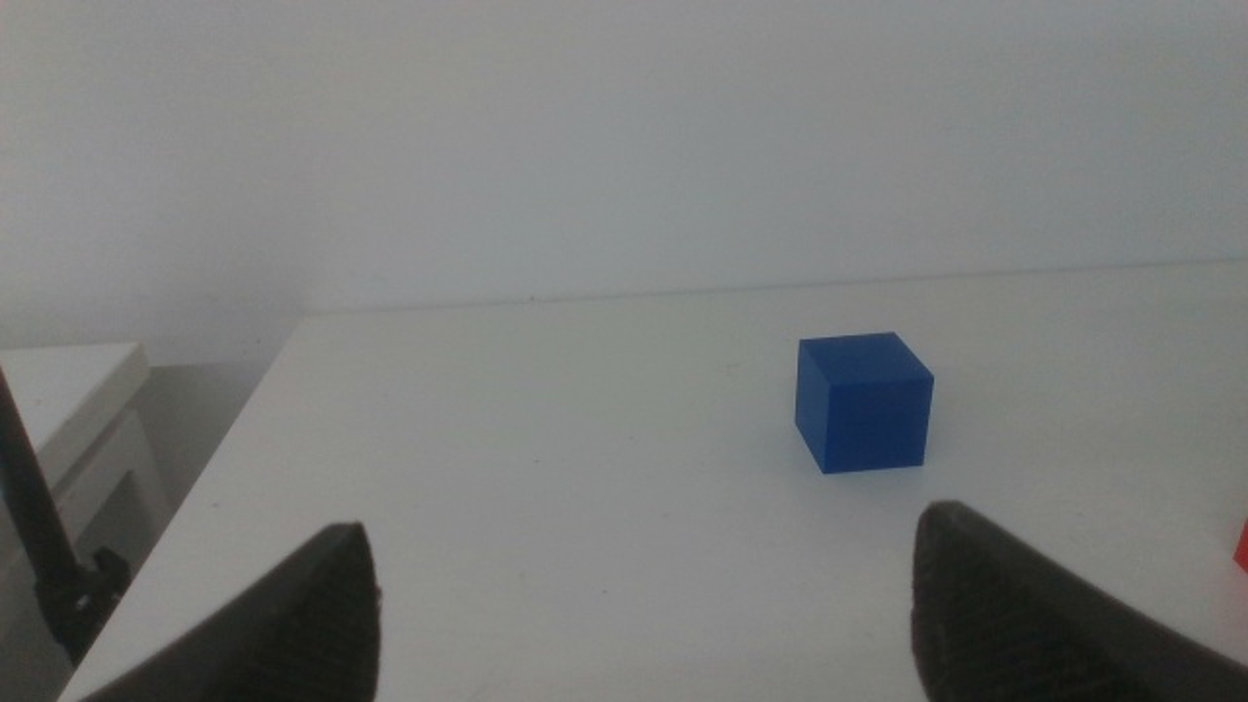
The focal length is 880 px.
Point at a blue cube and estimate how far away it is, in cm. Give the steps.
Location: (864, 381)
Edges: (797, 408), (931, 396)
Size in pixels = √((931 - 797)² + (408 - 396)²) = 135 px
Real size ≈ 6.8 cm
Distance = focal length × real size / size in pixels = 880 × 6.8 / 135 = 44.3 cm
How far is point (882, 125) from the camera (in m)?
0.596
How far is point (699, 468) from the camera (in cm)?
44.8
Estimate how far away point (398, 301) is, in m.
0.630
